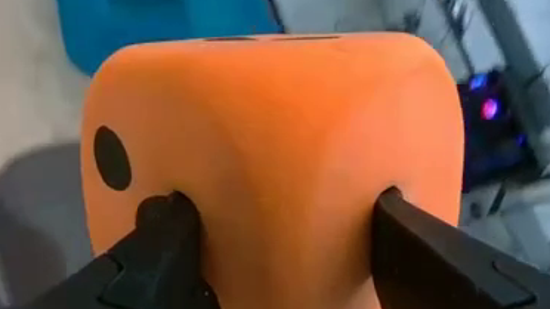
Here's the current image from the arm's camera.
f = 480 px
Find the distance between the spot at (419, 14) and the camera. (in inches) Round it.
110 inches

I need to know: is the spot at (420, 9) nearer the camera than the spot at (215, 172) is? Write 1 for yes and 0 for no.
0

How far back from the lens is the spot at (191, 99) in inches? Round it.
3 inches

Relative to the camera, is the spot at (154, 235) farther off than the spot at (48, 102)? Write 1 for yes and 0 for no.
0

How far does the camera sit from the spot at (257, 197) in inches? Round it.
3 inches

